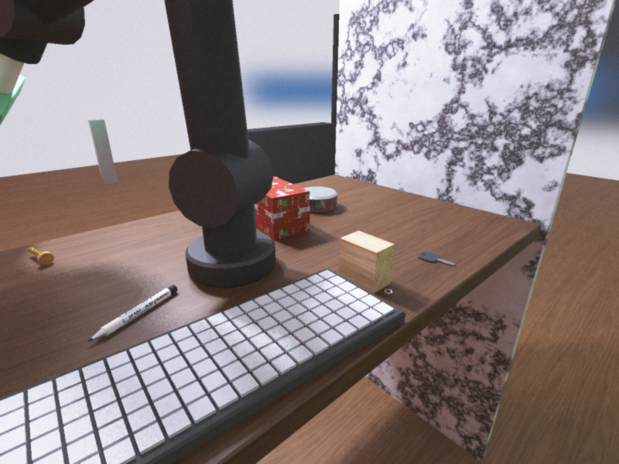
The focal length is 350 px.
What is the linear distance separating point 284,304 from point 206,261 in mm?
126

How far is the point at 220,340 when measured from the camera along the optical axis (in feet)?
1.11

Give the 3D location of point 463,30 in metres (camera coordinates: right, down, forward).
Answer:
(0.300, -0.392, 0.682)

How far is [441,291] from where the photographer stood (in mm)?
448

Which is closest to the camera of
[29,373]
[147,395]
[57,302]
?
[147,395]

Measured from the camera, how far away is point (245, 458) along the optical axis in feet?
0.86

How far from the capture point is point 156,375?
297 millimetres

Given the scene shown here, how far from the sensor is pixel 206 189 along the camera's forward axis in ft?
1.36

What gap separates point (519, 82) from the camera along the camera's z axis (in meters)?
0.64

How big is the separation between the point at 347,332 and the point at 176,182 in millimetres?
265

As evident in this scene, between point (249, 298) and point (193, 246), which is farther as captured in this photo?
point (193, 246)

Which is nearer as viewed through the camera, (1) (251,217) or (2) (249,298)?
(2) (249,298)

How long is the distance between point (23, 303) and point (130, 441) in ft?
0.96

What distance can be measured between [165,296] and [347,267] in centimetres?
23.2

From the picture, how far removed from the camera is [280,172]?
237.2cm

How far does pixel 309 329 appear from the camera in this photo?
358 millimetres

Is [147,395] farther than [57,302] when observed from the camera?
No

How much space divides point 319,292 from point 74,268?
1.181 ft

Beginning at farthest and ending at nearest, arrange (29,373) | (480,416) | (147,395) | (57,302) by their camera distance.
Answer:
(480,416)
(57,302)
(29,373)
(147,395)

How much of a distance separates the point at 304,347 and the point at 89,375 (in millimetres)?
185

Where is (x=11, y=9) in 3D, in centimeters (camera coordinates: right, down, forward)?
(-37.6, -28.1, 44.3)

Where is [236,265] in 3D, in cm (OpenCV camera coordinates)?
(-9.3, 4.3, 44.4)

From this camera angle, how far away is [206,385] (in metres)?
0.29
